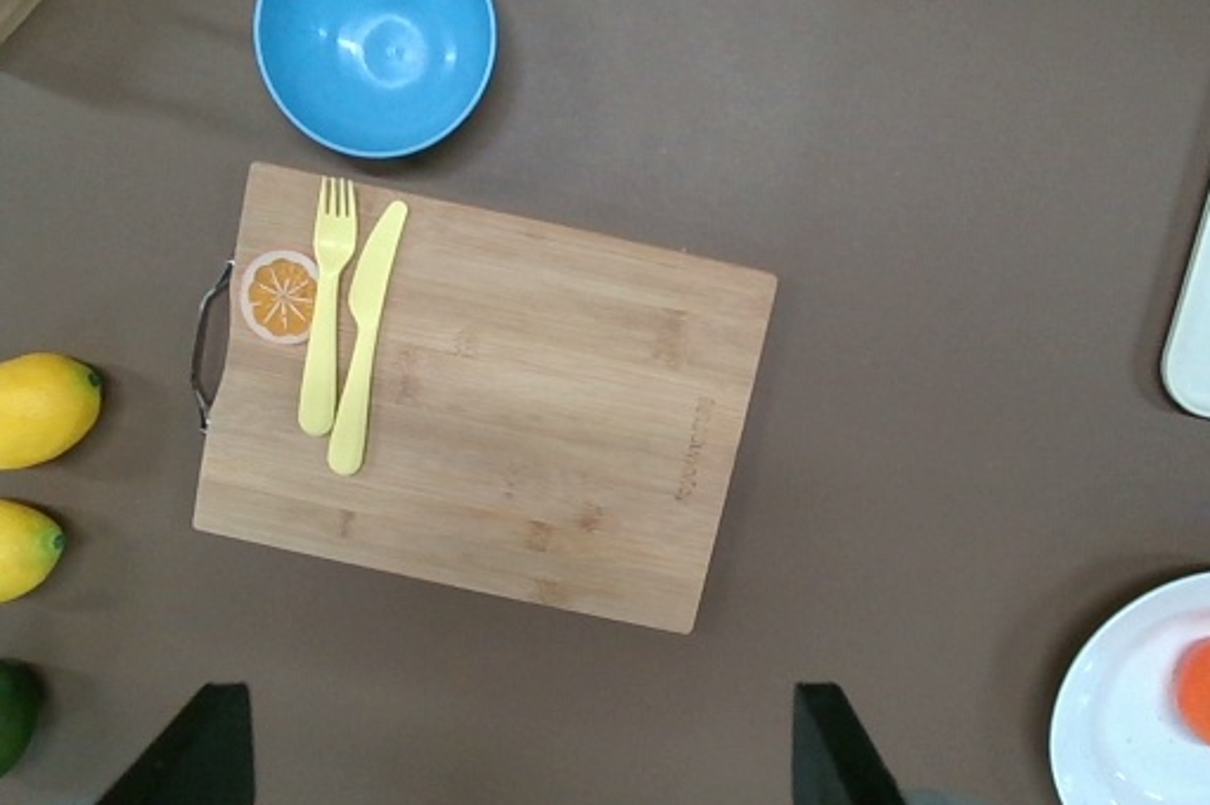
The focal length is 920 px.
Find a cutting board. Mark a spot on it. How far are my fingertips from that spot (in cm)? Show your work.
Where the fingertips would meet: at (525, 703), depth ≈ 16.4 cm
Cutting board: at (531, 429), depth ≈ 57.2 cm
Ahead = object depth − fingertip depth = 57.2 − 16.4 = 40.8 cm
Right of the fingertips ≈ -2.2 cm
Down from the fingertips ≈ -1.7 cm
Total distance = √(ahead² + right² + down²) = √(40.8² + (-2.2)² + (-1.7)²) = 40.9 cm
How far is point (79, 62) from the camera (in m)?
0.556
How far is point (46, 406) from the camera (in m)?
0.536
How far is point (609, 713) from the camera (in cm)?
61.0
